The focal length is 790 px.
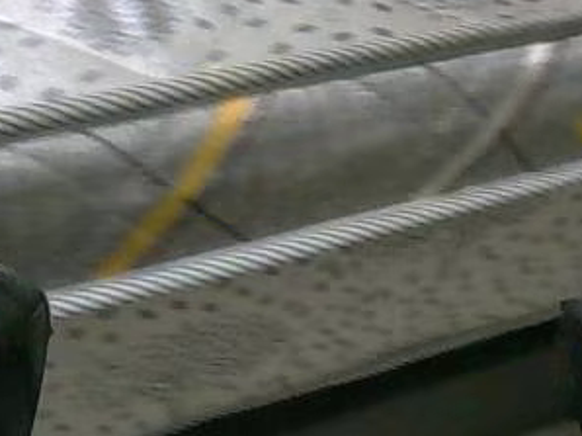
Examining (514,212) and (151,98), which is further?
(514,212)

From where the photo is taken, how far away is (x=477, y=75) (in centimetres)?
35.5

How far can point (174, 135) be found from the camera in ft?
0.993

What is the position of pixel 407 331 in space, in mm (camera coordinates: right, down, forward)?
(66, 65, 454)

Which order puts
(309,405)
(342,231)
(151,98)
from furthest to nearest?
(309,405)
(342,231)
(151,98)

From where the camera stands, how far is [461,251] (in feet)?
1.334

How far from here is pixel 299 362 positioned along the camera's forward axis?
0.427 meters

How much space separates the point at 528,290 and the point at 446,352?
0.217 feet

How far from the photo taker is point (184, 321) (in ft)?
1.138

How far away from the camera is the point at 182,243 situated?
319mm

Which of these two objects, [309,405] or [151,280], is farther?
[309,405]

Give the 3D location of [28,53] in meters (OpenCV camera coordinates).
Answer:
(-0.103, -0.064, 0.308)

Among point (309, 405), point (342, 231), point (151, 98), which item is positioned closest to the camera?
point (151, 98)

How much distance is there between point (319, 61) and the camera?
0.332 m

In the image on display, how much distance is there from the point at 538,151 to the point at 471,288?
0.093 metres

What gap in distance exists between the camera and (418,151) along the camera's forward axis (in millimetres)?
355

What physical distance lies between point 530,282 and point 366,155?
178 mm

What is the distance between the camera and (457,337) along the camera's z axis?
0.491 metres

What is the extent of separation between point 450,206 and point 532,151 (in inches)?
1.92

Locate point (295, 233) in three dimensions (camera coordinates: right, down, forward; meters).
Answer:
(0.002, 0.007, 0.346)

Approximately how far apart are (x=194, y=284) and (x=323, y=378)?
0.153 metres

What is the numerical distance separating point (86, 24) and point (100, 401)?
172mm

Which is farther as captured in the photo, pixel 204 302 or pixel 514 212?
pixel 514 212
